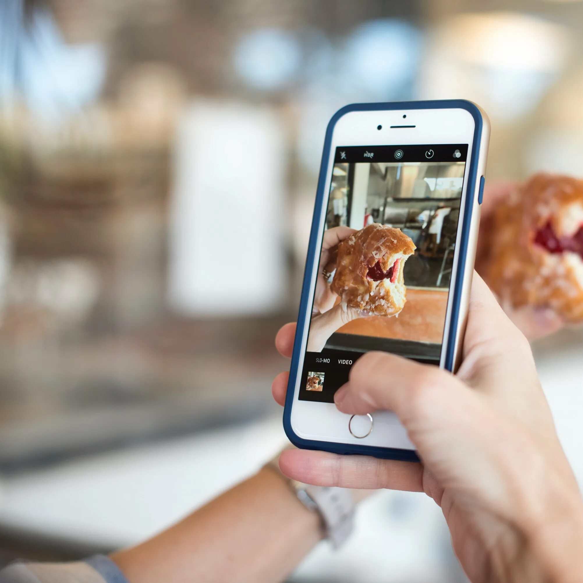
Which object, the bitten donut near (554, 247) or the point at (434, 190), has more distance to the camera? The more distant is the bitten donut near (554, 247).
Which object, the blue phone case near (314, 251) or the point at (448, 429), has more distance to the camera? The more distant is the blue phone case near (314, 251).
Find out if the point at (344, 123) is farther than 90 cm from the camera
(yes/no) No.
